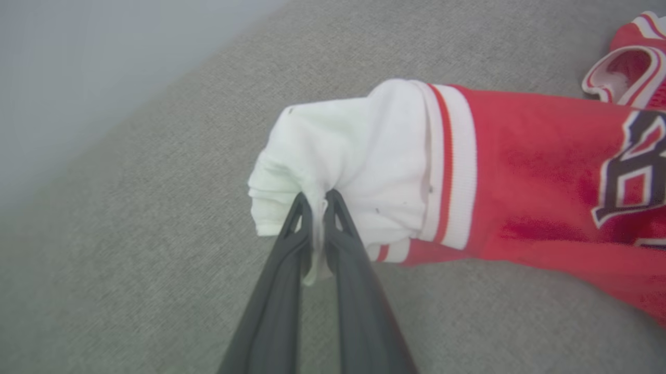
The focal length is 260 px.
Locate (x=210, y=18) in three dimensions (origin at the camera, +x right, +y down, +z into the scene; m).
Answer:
(-0.166, -0.222, 0.345)

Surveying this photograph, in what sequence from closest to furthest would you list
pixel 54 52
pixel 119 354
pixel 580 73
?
pixel 119 354 → pixel 580 73 → pixel 54 52

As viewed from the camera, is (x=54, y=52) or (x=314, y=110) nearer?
(x=314, y=110)

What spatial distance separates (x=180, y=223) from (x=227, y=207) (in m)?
0.03

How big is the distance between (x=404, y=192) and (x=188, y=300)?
5.47 inches

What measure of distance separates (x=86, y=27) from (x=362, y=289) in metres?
0.39

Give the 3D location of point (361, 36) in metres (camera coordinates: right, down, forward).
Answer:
(0.025, -0.122, 0.216)

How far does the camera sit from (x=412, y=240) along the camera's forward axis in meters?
0.11

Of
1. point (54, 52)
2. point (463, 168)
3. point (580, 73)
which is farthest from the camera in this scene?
point (54, 52)

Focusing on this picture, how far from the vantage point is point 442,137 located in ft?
0.32

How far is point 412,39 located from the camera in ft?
0.68

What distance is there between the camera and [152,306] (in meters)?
0.15

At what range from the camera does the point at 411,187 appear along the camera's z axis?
10.0 centimetres

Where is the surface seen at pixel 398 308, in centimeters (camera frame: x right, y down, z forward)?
(3.6, 6.9, 13.6)

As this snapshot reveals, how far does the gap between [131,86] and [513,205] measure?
0.43m

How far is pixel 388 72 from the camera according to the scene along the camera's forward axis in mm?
196

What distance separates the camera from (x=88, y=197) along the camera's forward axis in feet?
0.62

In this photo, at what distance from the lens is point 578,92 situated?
17.3 cm

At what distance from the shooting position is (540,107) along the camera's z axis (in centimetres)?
11.3

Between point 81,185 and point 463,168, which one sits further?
point 81,185

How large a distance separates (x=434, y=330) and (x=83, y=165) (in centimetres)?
28.6

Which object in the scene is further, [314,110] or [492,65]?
[492,65]

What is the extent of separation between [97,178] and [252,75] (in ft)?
0.49
